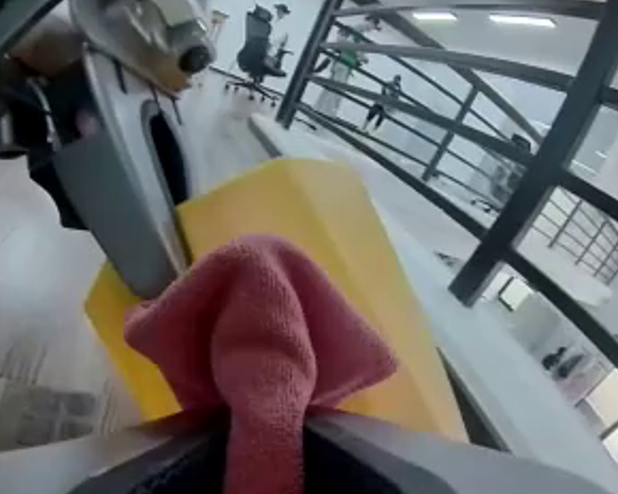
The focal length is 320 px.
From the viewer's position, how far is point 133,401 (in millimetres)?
297

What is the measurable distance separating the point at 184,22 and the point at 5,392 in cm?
36.4

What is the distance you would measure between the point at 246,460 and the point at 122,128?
0.379ft

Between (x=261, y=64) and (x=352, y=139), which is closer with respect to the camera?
(x=352, y=139)

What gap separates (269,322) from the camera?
0.094 m

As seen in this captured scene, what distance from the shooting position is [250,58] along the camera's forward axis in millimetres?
3550

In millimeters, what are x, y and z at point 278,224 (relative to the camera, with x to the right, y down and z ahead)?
(-13, -10, 141)

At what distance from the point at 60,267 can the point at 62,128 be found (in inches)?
15.81

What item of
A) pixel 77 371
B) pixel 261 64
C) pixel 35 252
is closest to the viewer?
pixel 77 371

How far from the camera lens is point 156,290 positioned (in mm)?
118

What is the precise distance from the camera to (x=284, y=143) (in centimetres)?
145.0

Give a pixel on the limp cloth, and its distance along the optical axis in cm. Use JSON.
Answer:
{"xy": [261, 328], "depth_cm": 9.3}

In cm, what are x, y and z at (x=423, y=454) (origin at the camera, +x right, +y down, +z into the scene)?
(2.9, 5.1, 7.0)

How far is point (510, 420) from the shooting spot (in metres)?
0.408

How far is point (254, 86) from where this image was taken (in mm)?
3716

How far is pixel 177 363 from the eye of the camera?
0.095 m

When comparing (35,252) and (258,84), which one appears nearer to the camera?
(35,252)

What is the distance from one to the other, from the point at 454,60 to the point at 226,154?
872 millimetres
